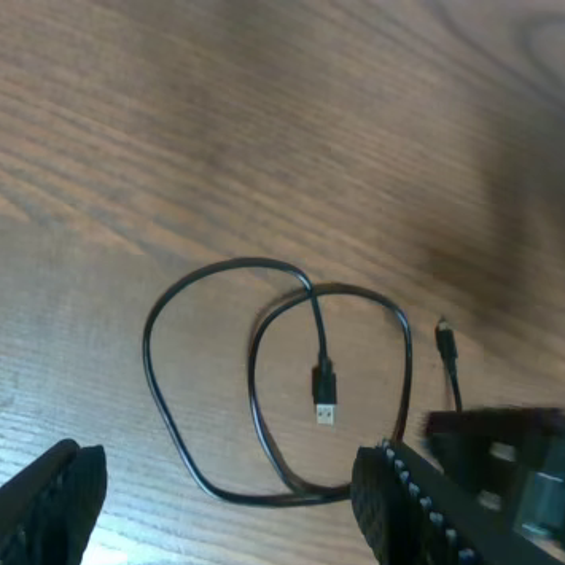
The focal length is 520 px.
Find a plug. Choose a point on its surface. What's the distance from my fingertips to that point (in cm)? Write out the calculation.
Where the fingertips would meet: at (227, 469), depth ~ 9.5 cm
Plug: at (322, 376), depth ~ 34.7 cm
Forward = object depth - fingertip depth = 34.7 - 9.5 = 25.2 cm
Right of the fingertips ~ 6.1 cm
Down from the fingertips ~ 2.6 cm
Total distance = sqrt(forward**2 + right**2 + down**2) = sqrt(25.2**2 + 6.1**2 + 2.6**2) = 26.1 cm
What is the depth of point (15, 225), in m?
0.307
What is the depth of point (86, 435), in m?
0.316
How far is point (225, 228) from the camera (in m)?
0.336
